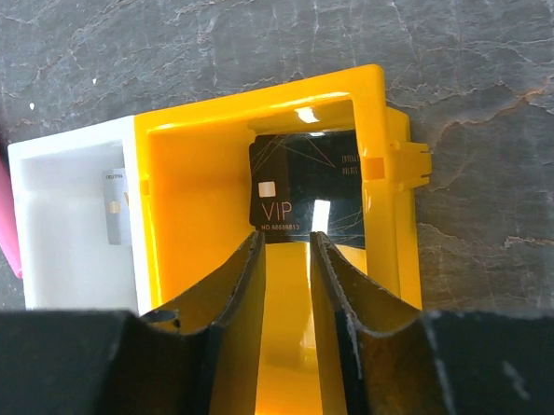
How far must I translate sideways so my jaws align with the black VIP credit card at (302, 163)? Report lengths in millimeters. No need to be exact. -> 7 millimeters right
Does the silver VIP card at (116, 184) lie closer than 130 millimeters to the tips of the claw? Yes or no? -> no
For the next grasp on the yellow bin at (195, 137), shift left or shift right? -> left
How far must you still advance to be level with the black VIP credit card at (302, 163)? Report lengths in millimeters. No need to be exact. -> roughly 70 millimeters
